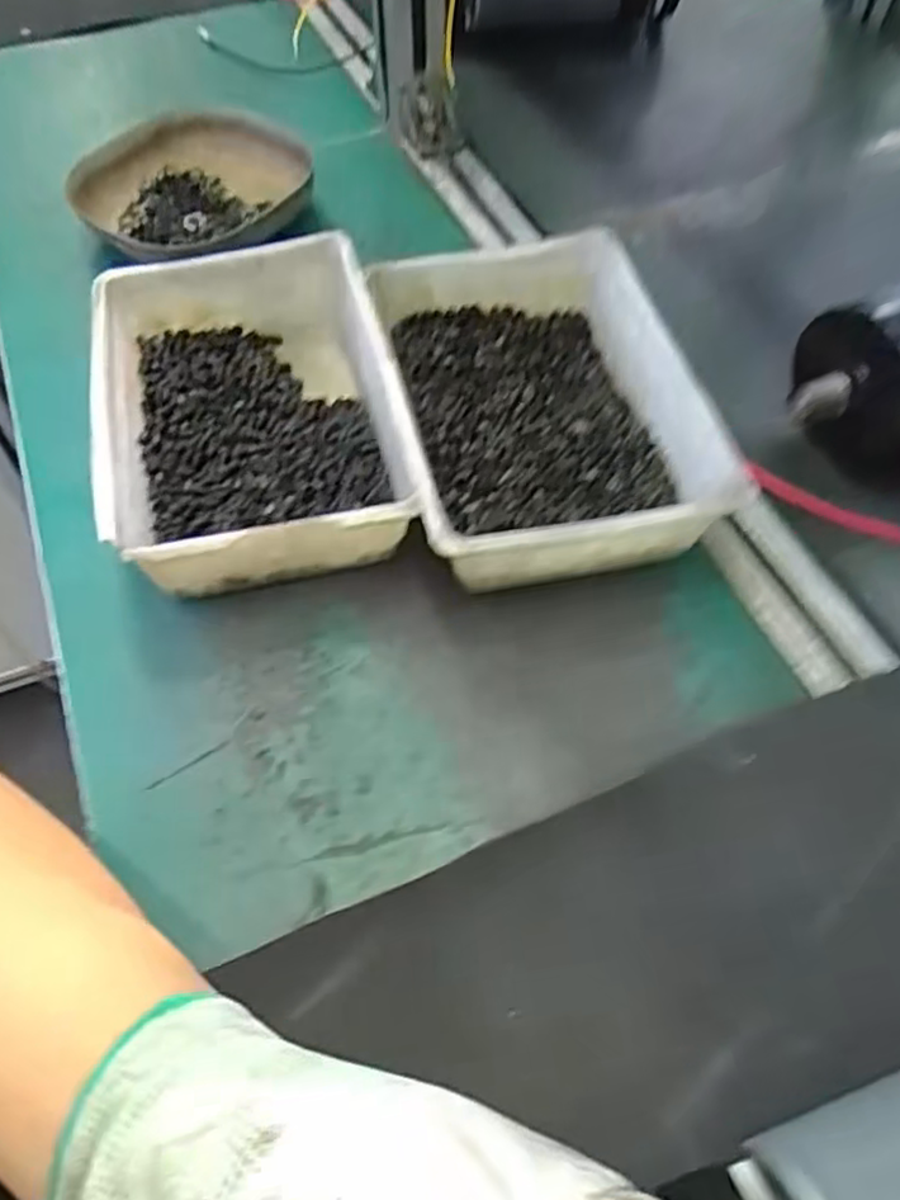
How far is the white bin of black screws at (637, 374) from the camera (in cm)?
40.6
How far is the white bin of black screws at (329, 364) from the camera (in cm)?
40.8
